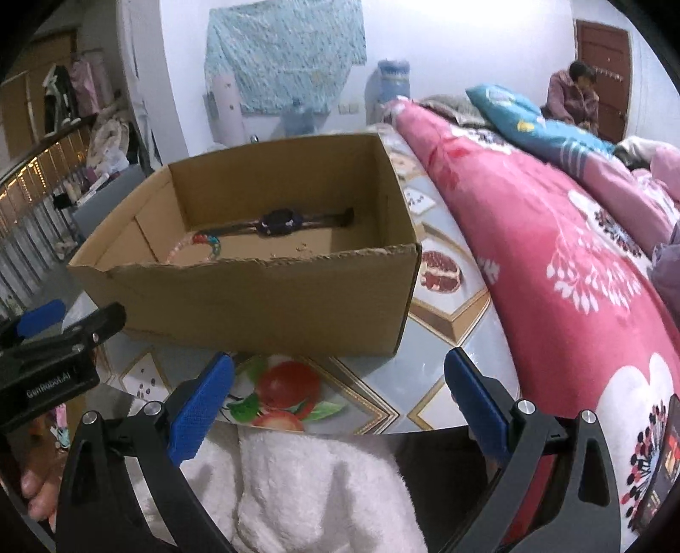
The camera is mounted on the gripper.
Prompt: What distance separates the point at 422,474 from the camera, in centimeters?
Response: 17.1 centimeters.

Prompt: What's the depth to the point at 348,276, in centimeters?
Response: Estimated at 13.5 centimeters.

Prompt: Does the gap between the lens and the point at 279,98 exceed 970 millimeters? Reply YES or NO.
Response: YES

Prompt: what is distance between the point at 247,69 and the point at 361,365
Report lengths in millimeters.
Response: Straight line: 2361 millimeters.

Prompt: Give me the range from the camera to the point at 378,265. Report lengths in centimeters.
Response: Estimated at 12.9 centimeters.

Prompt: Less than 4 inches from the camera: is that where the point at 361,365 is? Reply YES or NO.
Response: NO

